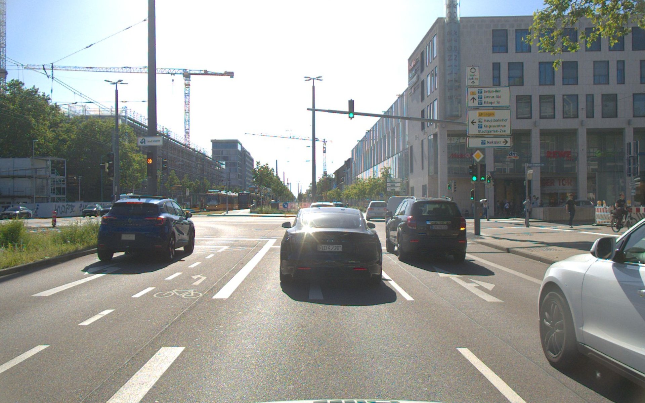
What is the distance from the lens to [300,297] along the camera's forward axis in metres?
8.92

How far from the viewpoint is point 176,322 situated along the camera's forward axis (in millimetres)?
7005

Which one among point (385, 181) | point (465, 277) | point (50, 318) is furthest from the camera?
point (385, 181)

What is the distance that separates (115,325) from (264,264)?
22.8 ft

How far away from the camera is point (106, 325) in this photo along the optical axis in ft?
22.2

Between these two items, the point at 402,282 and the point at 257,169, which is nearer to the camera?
the point at 402,282

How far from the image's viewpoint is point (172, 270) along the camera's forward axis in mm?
12095

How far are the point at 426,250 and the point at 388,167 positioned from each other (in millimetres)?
63431

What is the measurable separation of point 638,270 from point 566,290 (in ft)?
4.22

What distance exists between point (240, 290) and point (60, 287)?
10.3ft

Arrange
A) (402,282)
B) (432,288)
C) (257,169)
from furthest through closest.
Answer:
(257,169) → (402,282) → (432,288)

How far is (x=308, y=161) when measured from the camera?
201ft

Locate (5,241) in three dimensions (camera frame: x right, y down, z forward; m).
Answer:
(-8.31, 1.08, 14.00)

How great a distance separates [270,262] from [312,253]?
4.74m

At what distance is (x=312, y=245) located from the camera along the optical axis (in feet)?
31.3

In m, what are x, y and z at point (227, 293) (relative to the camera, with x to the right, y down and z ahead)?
(-1.70, 1.54, 9.21)

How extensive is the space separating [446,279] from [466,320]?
398 centimetres

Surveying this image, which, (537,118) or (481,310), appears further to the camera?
(537,118)

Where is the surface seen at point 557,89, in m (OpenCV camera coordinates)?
(25.46, -11.51, 60.08)

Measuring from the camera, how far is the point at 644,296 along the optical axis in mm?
3962

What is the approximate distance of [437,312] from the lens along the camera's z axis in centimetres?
774

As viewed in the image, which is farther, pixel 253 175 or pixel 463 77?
pixel 253 175

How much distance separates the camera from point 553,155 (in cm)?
6014
